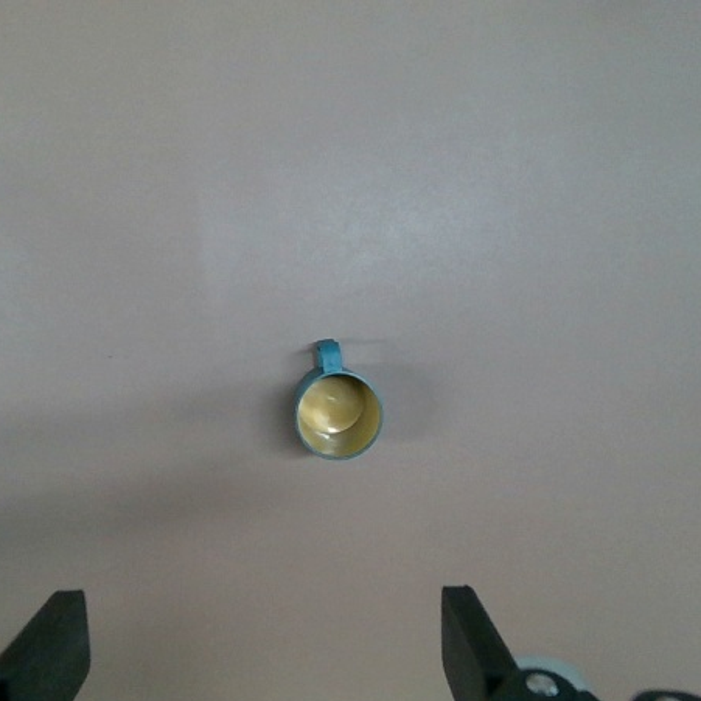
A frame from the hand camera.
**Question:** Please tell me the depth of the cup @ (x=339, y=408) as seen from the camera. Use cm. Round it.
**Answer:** ~64 cm

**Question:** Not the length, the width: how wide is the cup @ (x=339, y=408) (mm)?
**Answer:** ~86 mm

